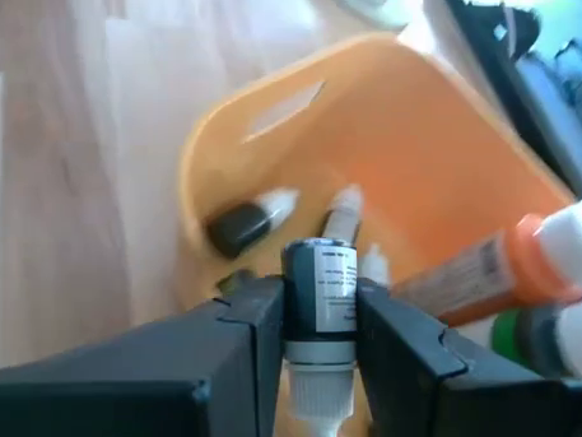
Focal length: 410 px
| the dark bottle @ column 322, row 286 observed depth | 9.0 cm |
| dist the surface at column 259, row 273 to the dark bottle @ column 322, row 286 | 9.6 cm |
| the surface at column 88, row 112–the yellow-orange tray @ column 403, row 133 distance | 14.6 cm |
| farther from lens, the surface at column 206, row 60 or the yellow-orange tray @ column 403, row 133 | the surface at column 206, row 60 |
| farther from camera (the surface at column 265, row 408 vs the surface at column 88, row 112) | the surface at column 88, row 112 |
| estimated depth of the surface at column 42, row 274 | 14.8 cm |
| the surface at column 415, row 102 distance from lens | 18.9 cm |
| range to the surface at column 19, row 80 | 17.7 cm |
